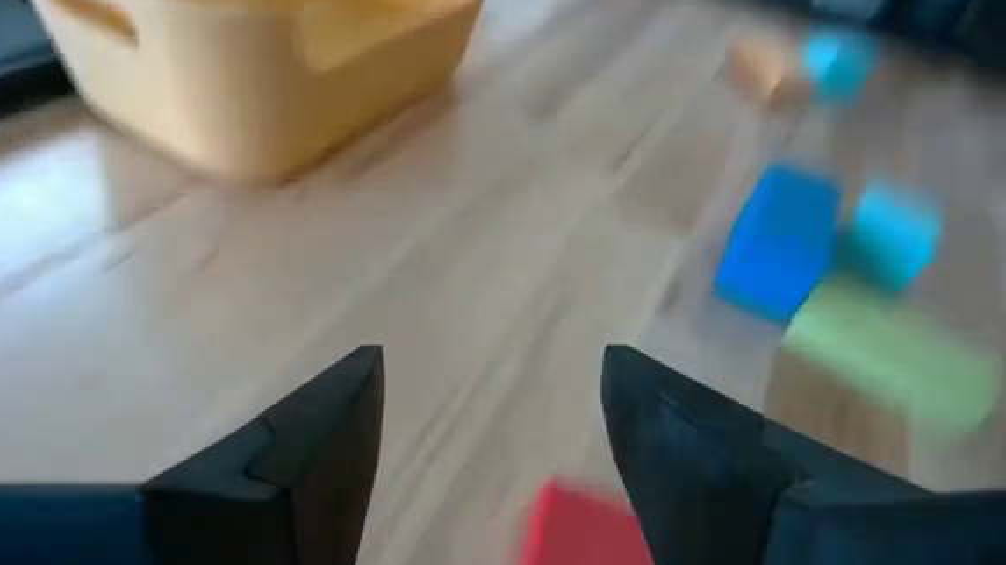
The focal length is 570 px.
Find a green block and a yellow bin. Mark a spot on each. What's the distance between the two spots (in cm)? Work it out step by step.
Green block: at (929, 374), depth ≈ 19.0 cm
Yellow bin: at (243, 53), depth ≈ 18.2 cm
Offset across the image ≈ 25.1 cm
Depth offset = 19.0 - 18.2 = 0.8 cm
Distance = √(offset across the image² + depth offset²) = √(25.1² + 0.8²) = 25.1 cm
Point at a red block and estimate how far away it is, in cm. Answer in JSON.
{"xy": [587, 544], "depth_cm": 14.2}
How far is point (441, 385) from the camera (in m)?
0.180
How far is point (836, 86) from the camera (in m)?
0.371
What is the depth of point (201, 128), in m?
0.207
